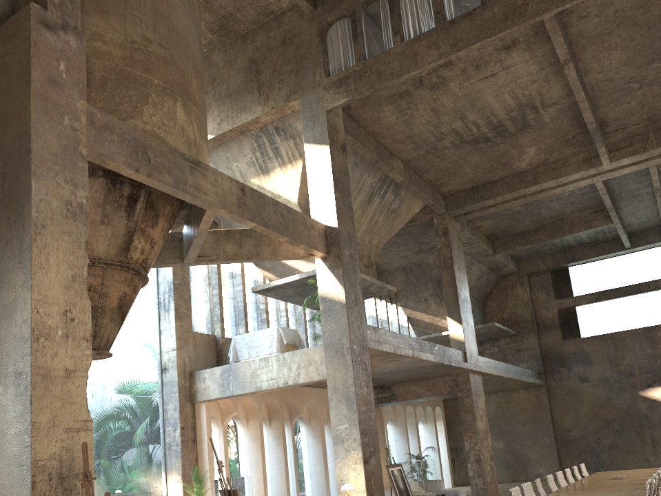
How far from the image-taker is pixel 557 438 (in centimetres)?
2437

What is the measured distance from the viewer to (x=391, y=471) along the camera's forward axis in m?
10.6

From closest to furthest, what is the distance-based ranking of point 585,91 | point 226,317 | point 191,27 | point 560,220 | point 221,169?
point 191,27
point 585,91
point 221,169
point 560,220
point 226,317

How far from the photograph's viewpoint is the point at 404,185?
55.7 ft

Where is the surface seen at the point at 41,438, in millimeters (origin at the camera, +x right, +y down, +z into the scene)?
(-2498, 1636, 5050)

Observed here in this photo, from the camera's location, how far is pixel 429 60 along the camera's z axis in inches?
473

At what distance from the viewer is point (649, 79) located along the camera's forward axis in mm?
14300

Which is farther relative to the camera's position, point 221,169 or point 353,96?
point 221,169

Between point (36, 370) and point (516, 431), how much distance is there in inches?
920

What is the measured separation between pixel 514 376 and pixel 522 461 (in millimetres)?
5845

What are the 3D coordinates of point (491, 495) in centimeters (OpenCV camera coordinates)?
(461, 705, 1656)

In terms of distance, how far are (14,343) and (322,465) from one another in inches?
518

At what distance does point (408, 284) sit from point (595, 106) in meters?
11.1

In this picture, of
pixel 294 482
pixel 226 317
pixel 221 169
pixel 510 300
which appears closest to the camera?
pixel 221 169

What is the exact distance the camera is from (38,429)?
5.06m

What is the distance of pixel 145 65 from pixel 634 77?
1071 centimetres

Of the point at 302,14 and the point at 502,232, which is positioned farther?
the point at 502,232

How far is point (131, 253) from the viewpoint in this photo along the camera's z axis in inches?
364

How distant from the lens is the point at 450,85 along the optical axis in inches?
540

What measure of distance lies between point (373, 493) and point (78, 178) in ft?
24.9

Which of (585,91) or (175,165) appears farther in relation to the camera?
(585,91)

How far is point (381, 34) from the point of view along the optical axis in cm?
1844

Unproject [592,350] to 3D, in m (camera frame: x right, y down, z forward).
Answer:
(10.77, 4.19, 24.59)
